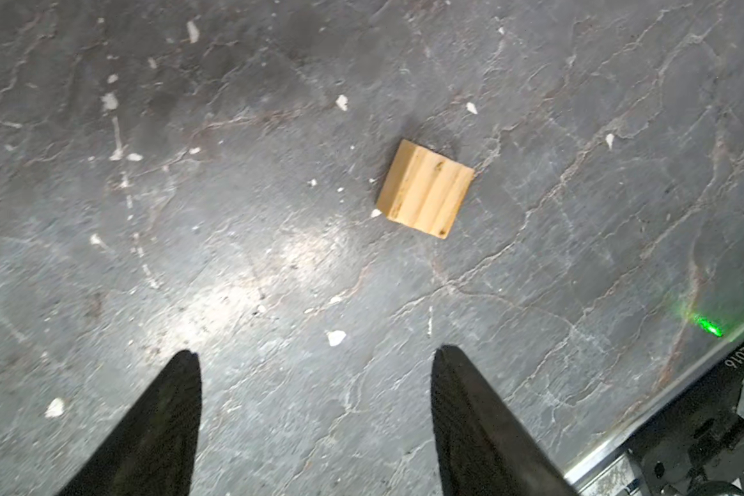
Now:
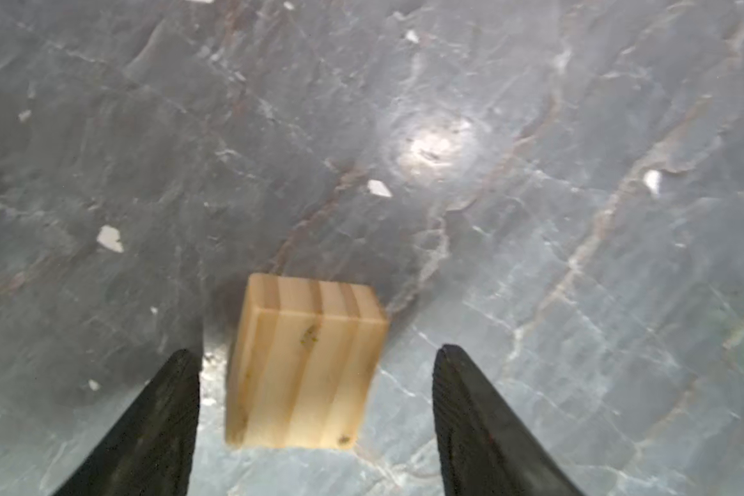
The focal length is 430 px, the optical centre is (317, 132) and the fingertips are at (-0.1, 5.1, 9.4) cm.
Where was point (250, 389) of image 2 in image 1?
[406, 189]
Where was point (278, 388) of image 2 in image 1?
[418, 192]
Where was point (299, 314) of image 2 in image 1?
[436, 154]
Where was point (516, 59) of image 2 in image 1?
[548, 54]
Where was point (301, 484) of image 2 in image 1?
[399, 276]
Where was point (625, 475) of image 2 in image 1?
[575, 328]
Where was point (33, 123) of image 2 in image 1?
[325, 34]
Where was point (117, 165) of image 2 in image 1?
[354, 64]
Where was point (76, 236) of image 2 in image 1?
[327, 97]
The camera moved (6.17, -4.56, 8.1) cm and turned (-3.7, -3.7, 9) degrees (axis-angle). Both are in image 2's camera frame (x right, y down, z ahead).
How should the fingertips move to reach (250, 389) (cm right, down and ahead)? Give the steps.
In image 1: (406, 189)
Lens distortion: small
Without the rotation = (406, 189) rotated by (3.7, 3.7, -9) degrees = (440, 145)
Shift in y = 145 - 389 = -244 px
Pixels from centre = 145 - 132 = 13 px
Depth = (focal length * move down - pixels from centre * move ahead) / shift = (430 * (-4.56) - 13 * 8.1) / (-244) = (-1960.8 - 105.3) / (-244) = -2066.1 / (-244) = 8.5 cm
Right of the camera: about -1.3 cm
Down from the camera: about 4.7 cm
Offset = (right, down, depth) - fingertips = (-1.3, 4.7, 8.5) - (-0.1, 5.1, 9.4) = (-1.2, -0.4, -0.9) cm
Between the fingers? yes
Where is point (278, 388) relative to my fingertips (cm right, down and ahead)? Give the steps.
In image 1: (418, 192)
Lens distortion: small
Without the rotation = (418, 192) rotated by (3.7, 3.7, -9) degrees = (453, 146)
Shift in y = 146 - 388 = -242 px
Pixels from centre = 146 - 132 = 14 px
Depth = (focal length * move down - pixels from centre * move ahead) / shift = (430 * (-4.56) - 14 * 8.1) / (-242) = (-1960.8 - 113.4) / (-242) = -2074.2 / (-242) = 8.6 cm
Right of the camera: about -0.8 cm
Down from the camera: about 4.8 cm
Offset = (right, down, depth) - fingertips = (-0.8, 4.8, 8.6) - (-0.1, 5.1, 9.4) = (-0.7, -0.3, -0.8) cm
Between the fingers? yes
